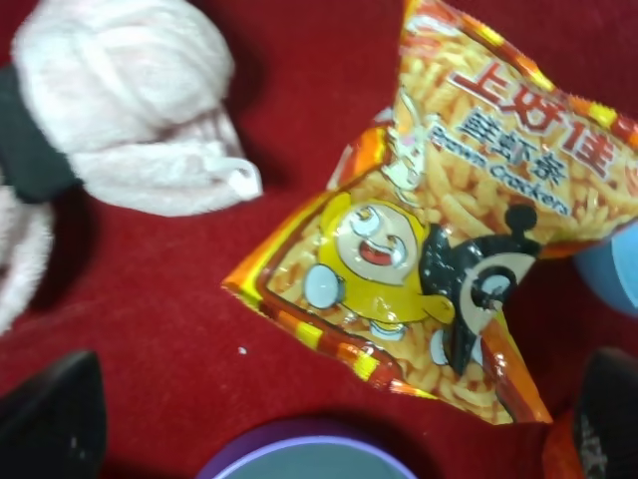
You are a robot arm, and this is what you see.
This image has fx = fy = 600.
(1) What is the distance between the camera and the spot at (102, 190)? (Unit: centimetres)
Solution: 26.6
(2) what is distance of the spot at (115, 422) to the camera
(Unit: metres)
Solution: 0.320
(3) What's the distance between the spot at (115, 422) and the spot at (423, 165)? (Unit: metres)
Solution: 0.207
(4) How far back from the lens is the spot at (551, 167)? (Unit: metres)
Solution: 0.254
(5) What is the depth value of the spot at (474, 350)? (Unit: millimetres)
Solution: 271
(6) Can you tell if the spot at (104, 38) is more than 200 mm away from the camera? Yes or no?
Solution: yes
